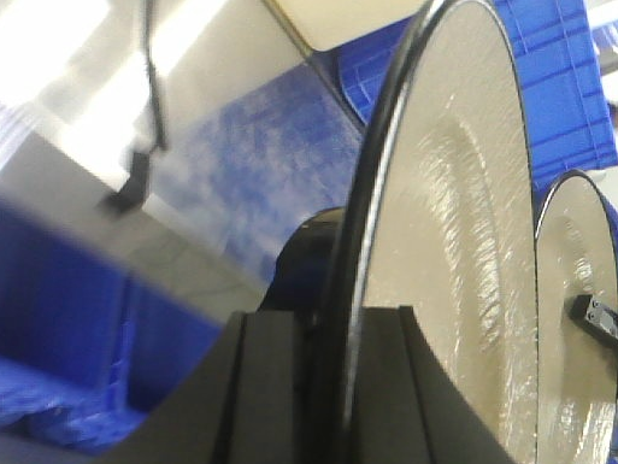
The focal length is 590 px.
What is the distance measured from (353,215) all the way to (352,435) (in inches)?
1.38

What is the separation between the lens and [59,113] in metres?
0.334

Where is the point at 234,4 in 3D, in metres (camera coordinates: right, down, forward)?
(-0.081, -0.248, 0.642)

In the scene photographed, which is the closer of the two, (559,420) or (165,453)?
(165,453)

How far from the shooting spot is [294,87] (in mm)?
711

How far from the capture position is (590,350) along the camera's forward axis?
43.9 cm

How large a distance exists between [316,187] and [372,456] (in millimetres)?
584

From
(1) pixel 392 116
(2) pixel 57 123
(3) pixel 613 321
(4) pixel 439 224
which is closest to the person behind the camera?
(1) pixel 392 116

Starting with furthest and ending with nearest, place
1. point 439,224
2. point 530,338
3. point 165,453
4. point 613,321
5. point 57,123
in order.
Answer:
1. point 613,321
2. point 57,123
3. point 530,338
4. point 439,224
5. point 165,453

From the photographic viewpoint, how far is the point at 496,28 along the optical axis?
19.0 centimetres

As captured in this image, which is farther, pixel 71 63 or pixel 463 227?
pixel 71 63

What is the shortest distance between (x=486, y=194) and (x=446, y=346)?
57mm

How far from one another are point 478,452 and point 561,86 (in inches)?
33.90

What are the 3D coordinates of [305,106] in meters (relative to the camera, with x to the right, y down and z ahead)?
(-0.005, -0.153, 0.720)

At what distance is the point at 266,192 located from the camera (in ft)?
1.767

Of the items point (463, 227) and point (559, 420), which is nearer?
point (463, 227)

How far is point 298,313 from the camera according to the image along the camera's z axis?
0.366ft

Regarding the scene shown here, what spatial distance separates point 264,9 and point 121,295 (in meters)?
0.404

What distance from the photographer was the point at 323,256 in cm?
20.7

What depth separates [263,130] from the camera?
0.585 meters

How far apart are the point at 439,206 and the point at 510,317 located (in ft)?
0.275

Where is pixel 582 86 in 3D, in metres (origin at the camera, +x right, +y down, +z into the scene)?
(0.386, -0.206, 0.835)

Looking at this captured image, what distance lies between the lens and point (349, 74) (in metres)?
0.842
